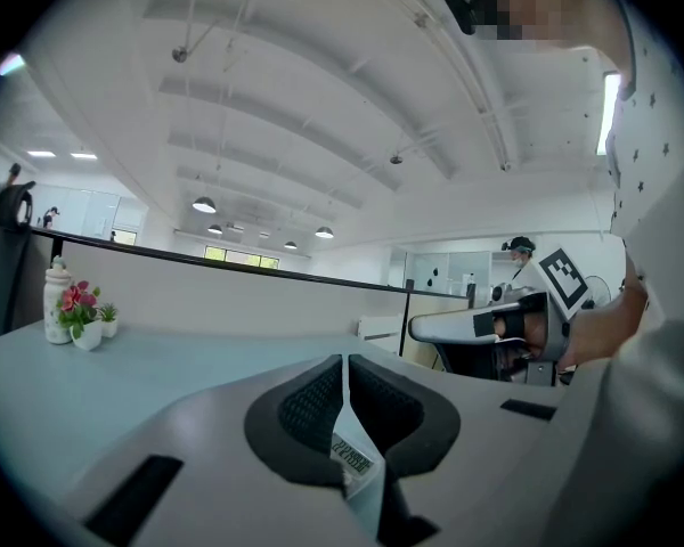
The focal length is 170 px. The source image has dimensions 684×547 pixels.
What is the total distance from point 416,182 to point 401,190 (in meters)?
0.464

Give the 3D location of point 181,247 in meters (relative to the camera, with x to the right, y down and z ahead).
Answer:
(-5.224, -0.827, 4.386)

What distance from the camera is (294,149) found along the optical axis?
10.590 ft

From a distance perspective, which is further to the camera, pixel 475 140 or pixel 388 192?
pixel 388 192

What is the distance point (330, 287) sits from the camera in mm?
801

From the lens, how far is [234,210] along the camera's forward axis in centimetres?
520.8

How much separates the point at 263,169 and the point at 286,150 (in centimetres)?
78.0

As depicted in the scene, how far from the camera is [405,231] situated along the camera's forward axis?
4.095m

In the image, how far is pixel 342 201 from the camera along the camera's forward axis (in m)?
4.945

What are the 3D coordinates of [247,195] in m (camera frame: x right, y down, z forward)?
(-2.815, -2.340, 4.519)

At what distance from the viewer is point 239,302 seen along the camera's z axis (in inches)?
22.41

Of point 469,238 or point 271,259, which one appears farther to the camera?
point 271,259

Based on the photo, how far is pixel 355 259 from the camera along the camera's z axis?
5.501 metres

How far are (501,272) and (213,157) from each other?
7.847 metres

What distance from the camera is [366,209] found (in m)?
5.252

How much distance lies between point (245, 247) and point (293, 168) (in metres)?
3.087

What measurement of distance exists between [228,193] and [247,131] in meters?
2.581

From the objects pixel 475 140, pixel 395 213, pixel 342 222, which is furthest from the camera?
pixel 342 222

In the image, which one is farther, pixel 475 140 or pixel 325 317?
pixel 475 140

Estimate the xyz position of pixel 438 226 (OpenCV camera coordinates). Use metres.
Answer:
(2.112, -1.036, 3.422)

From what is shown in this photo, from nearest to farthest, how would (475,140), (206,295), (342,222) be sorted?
(206,295)
(475,140)
(342,222)

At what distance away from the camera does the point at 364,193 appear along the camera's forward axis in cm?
468.7

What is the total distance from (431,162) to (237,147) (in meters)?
4.182
